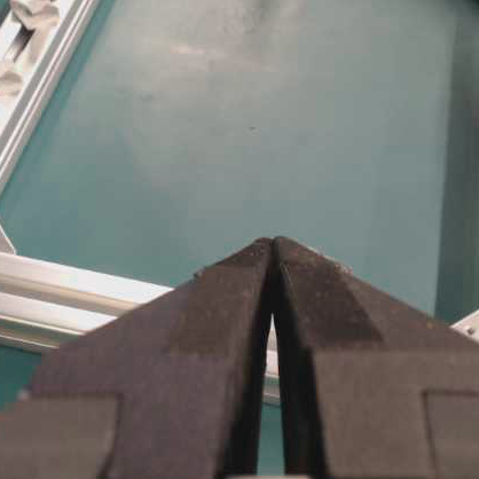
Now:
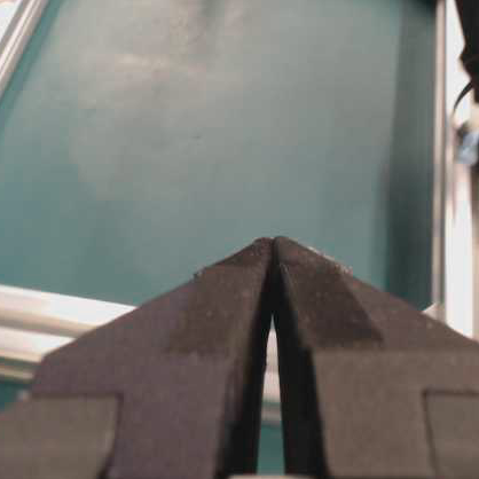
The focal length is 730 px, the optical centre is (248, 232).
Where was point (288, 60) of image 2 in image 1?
[343, 56]
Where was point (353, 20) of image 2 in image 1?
[409, 19]
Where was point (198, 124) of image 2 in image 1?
[253, 115]
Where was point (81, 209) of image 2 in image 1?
[136, 194]
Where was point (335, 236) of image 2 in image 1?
[388, 231]
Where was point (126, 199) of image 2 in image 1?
[180, 186]
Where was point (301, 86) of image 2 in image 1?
[356, 82]
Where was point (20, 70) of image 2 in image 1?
[77, 56]
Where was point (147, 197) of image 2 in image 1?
[201, 185]
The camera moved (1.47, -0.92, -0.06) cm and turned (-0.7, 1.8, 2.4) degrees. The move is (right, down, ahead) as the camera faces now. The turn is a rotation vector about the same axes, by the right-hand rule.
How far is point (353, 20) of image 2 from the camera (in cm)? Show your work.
Same point in image 1: (409, 19)
Lens distortion: small
Corrected for the turn = (409, 19) rotated by (0.7, -1.8, -2.4) degrees = (376, 5)
Parallax in x = 376 - 353 = 23 px
Pixels from centre = 376 - 248 = 128 px
Depth = (focal length * move right - pixels from centre * move ahead) / parallax = (730 * 1.47 - 128 * (-0.06)) / 23 = (1073.1 - (-7.68)) / 23 = 1080.78 / 23 = 47.0 cm
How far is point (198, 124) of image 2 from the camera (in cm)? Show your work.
Same point in image 1: (253, 115)
Lens distortion: small
Corrected for the turn = (253, 115) rotated by (0.7, -1.8, -2.4) degrees = (225, 106)
Parallax in x = 225 - 198 = 27 px
Pixels from centre = 225 - 248 = -23 px
Depth = (focal length * move right - pixels from centre * move ahead) / parallax = (730 * 1.47 - (-23) * (-0.06)) / 27 = (1073.1 - 1.38) / 27 = 1071.72 / 27 = 39.7 cm
